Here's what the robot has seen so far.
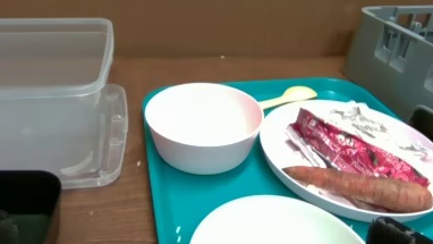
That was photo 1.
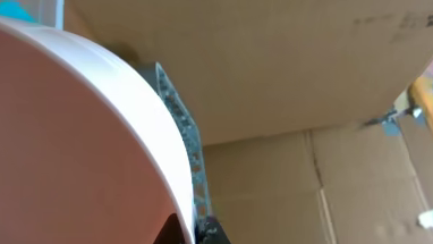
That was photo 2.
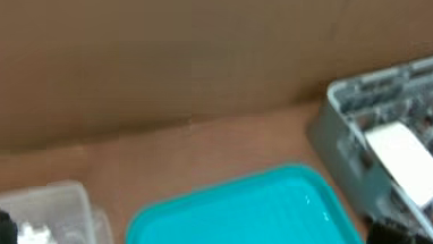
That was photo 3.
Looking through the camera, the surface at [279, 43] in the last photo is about 53.2 cm away.
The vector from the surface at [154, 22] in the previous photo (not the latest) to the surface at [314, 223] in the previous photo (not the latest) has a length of 86.5 cm.
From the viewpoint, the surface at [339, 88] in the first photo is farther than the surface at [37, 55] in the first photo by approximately 9.4 cm.
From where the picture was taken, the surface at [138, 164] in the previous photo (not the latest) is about 12.3 cm away.
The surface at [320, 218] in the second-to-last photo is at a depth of 121.7 cm.
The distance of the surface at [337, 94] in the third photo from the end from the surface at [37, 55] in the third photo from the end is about 39.8 cm.
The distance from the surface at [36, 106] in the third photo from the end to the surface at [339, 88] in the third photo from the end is 39.9 cm.
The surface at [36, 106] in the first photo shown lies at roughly 28.7 cm from the camera.
